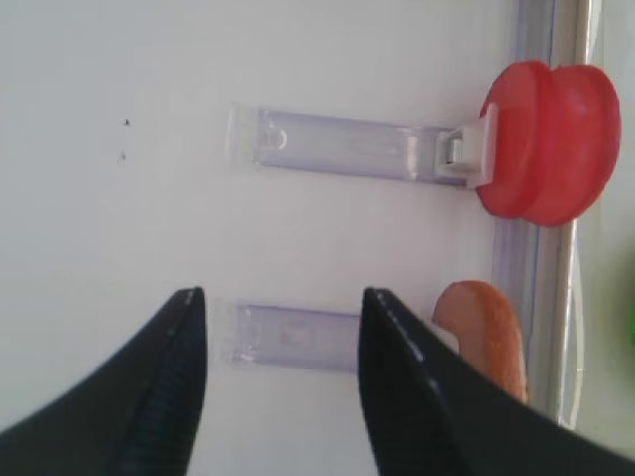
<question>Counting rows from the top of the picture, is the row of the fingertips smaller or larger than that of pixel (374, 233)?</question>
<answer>Larger</answer>
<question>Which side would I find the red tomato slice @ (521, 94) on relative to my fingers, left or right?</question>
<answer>Right</answer>
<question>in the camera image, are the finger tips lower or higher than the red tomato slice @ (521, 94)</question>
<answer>Lower</answer>
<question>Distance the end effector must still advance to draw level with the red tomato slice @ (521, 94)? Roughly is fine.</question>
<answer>16 centimeters</answer>
